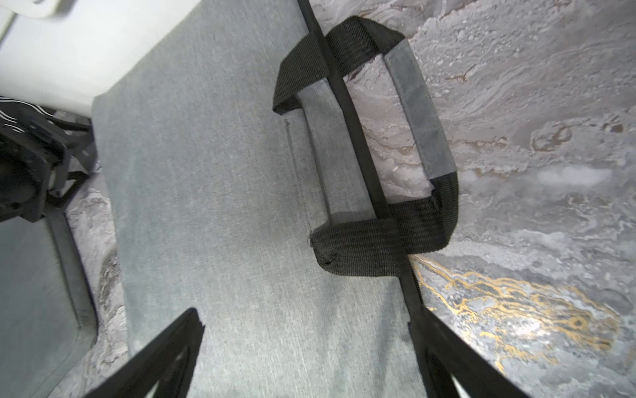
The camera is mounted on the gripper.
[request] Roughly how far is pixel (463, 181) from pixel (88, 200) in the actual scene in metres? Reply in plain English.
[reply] Pixel (88, 200) lies at a distance from pixel (463, 181) of about 0.519 meters.
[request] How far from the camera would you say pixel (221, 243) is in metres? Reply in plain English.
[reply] The distance between the lens and pixel (221, 243) is 0.192 meters.
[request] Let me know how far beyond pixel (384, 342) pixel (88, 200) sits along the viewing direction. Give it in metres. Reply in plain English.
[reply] The distance from the camera to pixel (88, 200) minus the distance to pixel (384, 342) comes out to 0.218 meters.
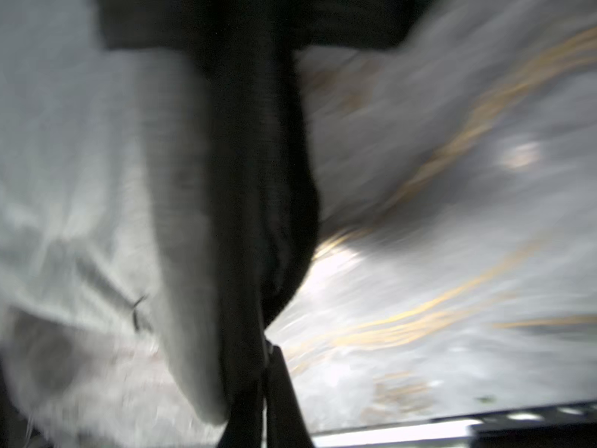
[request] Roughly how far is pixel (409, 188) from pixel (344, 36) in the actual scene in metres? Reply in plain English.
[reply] Pixel (344, 36) lies at a distance from pixel (409, 188) of about 0.059 meters.
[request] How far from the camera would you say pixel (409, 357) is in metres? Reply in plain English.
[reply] The distance between the lens and pixel (409, 357) is 0.137 meters.
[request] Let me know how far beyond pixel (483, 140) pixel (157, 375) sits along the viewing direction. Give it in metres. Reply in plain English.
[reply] The distance from the camera to pixel (157, 375) minus the distance to pixel (483, 140) comes out to 0.123 meters.
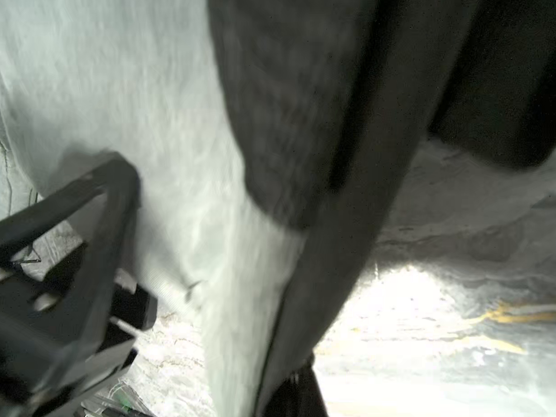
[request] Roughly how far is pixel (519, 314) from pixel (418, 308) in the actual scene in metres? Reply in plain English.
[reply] Pixel (418, 308) lies at a distance from pixel (519, 314) of about 0.032 meters.
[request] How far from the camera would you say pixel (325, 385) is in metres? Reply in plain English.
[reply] The distance between the lens and pixel (325, 385) is 0.160 meters.
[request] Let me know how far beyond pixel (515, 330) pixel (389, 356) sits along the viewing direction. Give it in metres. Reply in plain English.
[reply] The distance from the camera to pixel (389, 356) minus the distance to pixel (515, 330) comes out to 0.035 meters.
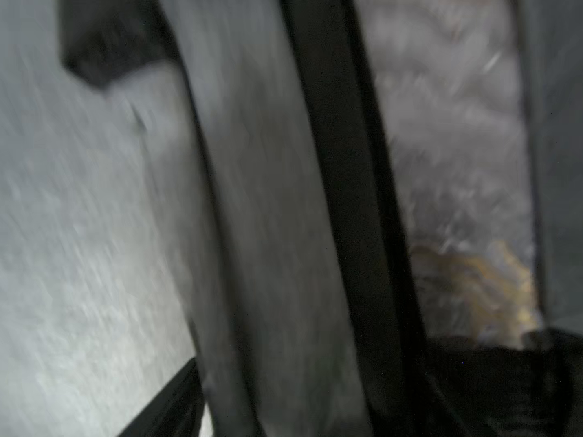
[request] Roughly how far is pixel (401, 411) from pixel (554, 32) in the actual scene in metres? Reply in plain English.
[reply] Pixel (554, 32) lies at a distance from pixel (401, 411) of about 0.107 meters.
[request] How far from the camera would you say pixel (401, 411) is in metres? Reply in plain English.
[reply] The distance between the lens and pixel (401, 411) is 0.077 meters.
